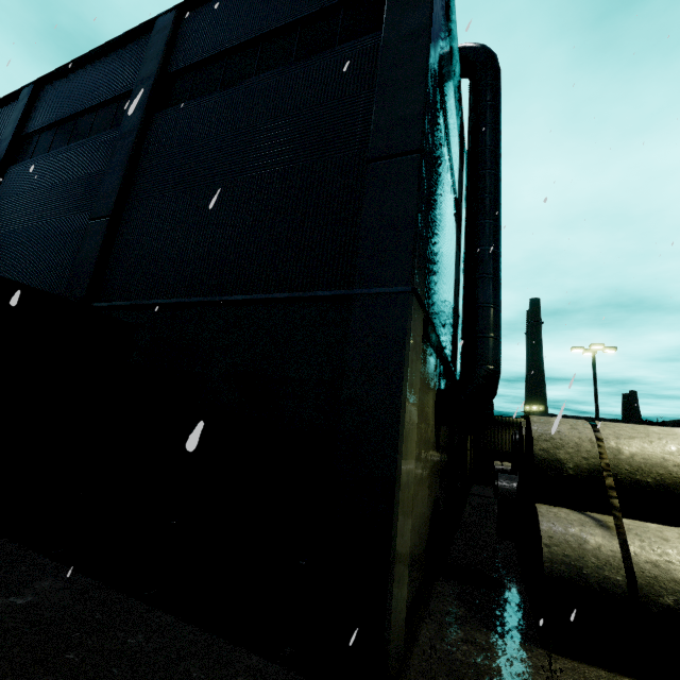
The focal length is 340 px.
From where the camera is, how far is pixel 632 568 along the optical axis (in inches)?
206

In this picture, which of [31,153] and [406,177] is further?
[31,153]

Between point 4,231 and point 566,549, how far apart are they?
17.9 m

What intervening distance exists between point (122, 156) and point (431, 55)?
27.4 feet

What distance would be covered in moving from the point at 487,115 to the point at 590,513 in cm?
1089

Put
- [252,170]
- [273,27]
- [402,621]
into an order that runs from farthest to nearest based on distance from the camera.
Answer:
[273,27]
[252,170]
[402,621]

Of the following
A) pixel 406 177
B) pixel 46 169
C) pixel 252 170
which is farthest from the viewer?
pixel 46 169

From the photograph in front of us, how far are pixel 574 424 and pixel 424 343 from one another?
3603 mm

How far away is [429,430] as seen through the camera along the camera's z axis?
7992mm

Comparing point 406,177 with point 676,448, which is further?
point 676,448

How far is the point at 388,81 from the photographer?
251 inches

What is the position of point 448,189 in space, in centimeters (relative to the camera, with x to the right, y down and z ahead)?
(357, -493, 1116)

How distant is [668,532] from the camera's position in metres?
5.62

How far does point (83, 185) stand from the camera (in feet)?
34.0

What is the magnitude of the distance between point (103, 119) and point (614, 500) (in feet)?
56.1

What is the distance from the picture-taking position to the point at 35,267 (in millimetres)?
10125

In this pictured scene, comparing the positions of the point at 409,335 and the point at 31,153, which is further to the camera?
the point at 31,153

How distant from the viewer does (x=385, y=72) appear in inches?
255

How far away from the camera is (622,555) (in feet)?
17.6

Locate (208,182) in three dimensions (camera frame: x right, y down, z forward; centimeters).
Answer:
(-309, -372, 801)

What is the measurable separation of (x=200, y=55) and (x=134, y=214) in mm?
5134

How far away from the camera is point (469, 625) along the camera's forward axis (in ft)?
18.9

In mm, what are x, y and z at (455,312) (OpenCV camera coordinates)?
(4342, -1020, 12805)
